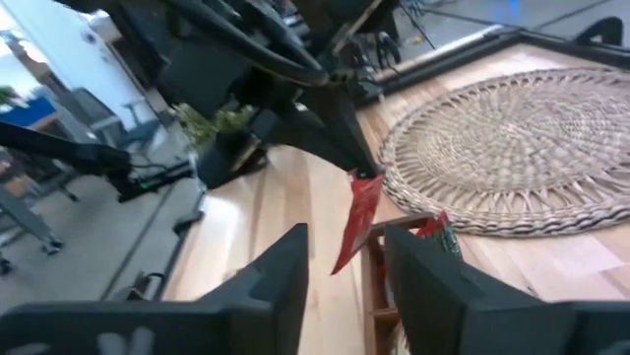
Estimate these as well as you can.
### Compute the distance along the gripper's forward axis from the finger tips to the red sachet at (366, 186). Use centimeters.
9.9 cm.

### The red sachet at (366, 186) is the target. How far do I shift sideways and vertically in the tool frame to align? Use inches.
Right: 0.9 in, then down: 0.8 in.

